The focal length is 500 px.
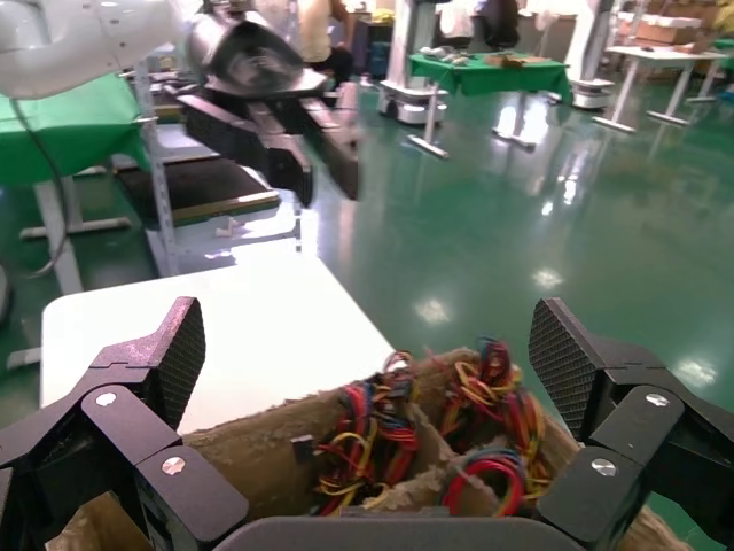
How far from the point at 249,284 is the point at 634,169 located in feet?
11.385

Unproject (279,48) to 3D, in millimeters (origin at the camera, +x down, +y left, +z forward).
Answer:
(-155, 60, 338)

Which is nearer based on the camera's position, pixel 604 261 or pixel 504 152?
pixel 604 261

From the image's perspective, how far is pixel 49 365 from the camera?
0.793 meters

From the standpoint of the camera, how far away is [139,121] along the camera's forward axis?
129.7 cm

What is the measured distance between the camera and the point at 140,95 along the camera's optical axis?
4.570ft

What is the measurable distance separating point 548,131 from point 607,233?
5.780 feet

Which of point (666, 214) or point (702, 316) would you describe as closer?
point (702, 316)

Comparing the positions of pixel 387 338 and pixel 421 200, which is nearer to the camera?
pixel 387 338

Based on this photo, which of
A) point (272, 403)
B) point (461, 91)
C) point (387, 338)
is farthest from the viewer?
point (461, 91)

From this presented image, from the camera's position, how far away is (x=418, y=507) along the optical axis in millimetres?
408

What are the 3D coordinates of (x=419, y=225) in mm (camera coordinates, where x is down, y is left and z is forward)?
(-277, -284, 2820)

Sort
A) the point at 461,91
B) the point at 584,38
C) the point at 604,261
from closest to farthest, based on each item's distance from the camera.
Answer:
the point at 604,261 < the point at 461,91 < the point at 584,38

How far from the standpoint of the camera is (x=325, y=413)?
1.445ft

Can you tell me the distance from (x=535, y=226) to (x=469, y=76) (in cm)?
116.7

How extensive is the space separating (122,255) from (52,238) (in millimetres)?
782

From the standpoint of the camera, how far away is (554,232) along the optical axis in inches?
110.92

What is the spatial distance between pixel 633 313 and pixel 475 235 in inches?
33.56

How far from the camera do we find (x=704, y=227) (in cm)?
297.0

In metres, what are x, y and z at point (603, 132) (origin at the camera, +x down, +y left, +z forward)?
(-1.200, -1.980, 4.335)

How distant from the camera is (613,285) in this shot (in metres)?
2.422

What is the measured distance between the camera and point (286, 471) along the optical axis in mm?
438

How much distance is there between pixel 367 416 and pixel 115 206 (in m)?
2.575
